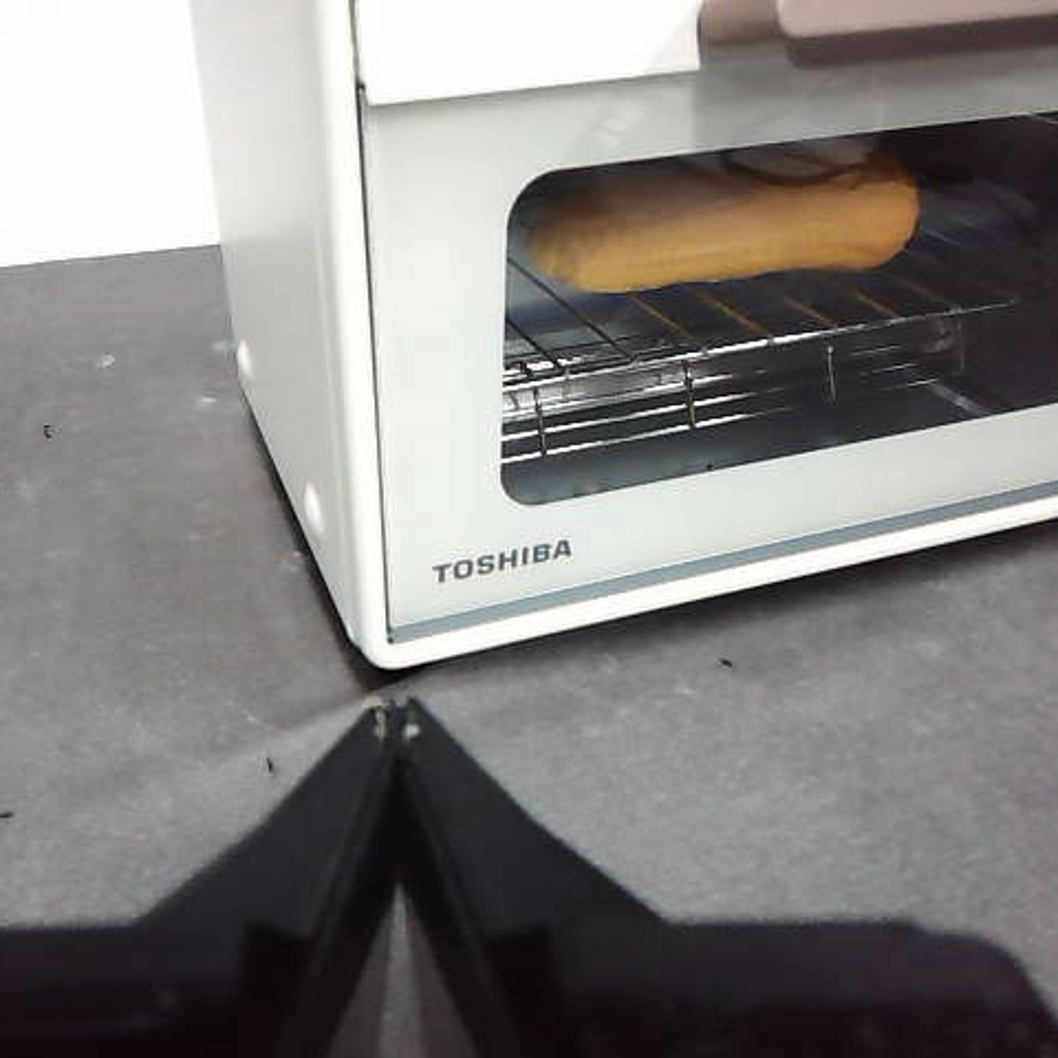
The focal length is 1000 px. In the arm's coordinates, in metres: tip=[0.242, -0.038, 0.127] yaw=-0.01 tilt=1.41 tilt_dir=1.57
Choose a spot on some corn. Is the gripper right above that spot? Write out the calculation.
Corn: pixel (724, 223)
Where the gripper would land: below the picture
Gap right in the picture ≈ 0.108 m
Gap up in the picture ≈ 0.247 m
Picture right, in the arm's axes = (cos(yaw), sin(yaw)) = (cos(-0.01), sin(-0.01)) = (1.000, -0.010)
Picture up, in the arm's axes = (-sin(yaw), cos(yaw)) = (0.010, 1.000)
Move = gap right * picture right + gap up * picture up = 0.108 * (1.000, -0.010) + 0.247 * (0.010, 1.000) = (0.110, 0.246) m
Goal = tip + move = (0.242, -0.038) + (0.110, 0.246) = (0.352, 0.208) m
Length of the move = sqrt(0.110^2 + 0.246^2) = 0.269 m
Lined up (within 0.02 m)? 0.269 >= 0.02, so no
